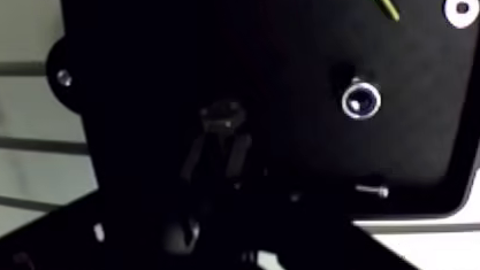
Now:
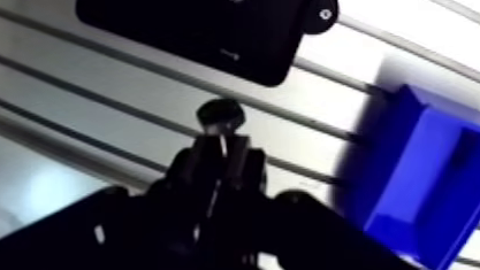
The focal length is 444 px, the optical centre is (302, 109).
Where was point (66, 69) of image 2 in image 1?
hidden
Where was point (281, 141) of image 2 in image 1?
[460, 254]
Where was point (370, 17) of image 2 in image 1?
out of view
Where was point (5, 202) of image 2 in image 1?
out of view
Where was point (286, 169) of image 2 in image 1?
out of view
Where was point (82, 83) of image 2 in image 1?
hidden
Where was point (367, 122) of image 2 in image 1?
out of view
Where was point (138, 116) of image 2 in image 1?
out of view
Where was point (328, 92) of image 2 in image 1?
out of view
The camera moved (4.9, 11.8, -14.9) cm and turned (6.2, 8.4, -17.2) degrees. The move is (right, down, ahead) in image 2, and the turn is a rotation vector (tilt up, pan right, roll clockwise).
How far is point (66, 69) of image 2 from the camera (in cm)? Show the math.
Match in image 1: hidden, so can't triangulate
Depth ≈ 38.4 cm
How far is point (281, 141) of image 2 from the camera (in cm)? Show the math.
Match in image 1: (460, 254)
Lens distortion: too large to triangulate
Depth ≈ 41.3 cm
